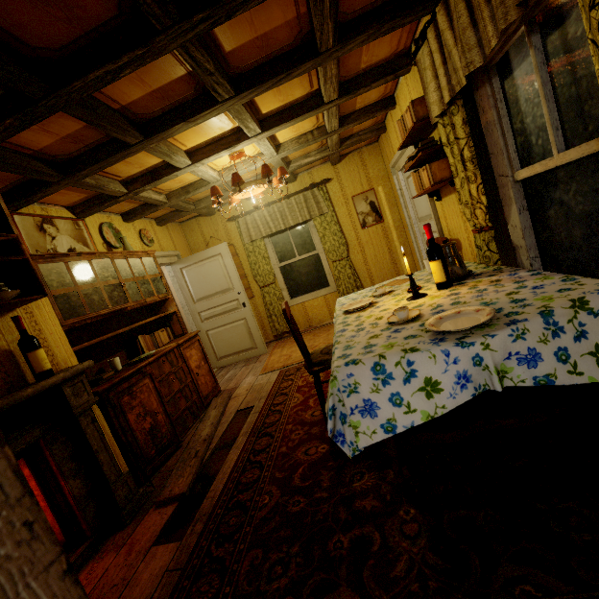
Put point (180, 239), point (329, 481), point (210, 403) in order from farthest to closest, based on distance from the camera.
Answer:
1. point (180, 239)
2. point (210, 403)
3. point (329, 481)

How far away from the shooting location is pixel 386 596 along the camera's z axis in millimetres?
1240

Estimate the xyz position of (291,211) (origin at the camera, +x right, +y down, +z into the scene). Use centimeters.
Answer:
(-15, -163, 574)

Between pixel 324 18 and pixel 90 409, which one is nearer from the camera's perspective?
pixel 324 18

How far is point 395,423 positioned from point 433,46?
2341 millimetres

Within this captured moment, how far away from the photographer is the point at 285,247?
613 centimetres

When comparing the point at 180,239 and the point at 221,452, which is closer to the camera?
the point at 221,452

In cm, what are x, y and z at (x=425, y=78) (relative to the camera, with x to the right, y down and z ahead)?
(92, -161, 226)

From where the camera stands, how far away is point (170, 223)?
5858 millimetres

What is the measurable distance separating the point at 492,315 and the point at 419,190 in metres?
2.35

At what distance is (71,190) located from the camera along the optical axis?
3314 millimetres

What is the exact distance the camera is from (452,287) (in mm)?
2122

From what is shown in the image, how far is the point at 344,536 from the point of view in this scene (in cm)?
156

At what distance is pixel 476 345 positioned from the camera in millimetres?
1219

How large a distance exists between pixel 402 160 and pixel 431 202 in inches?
43.3

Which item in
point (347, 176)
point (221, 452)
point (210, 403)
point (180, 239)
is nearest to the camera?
point (221, 452)

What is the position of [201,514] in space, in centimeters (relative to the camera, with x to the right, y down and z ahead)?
(-68, 148, 211)

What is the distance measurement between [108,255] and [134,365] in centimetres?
121

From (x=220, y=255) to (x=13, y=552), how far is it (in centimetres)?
519

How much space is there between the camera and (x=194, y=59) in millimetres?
1953

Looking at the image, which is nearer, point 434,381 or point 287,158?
point 434,381

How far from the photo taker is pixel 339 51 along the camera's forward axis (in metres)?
2.38

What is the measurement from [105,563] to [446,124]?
12.7ft
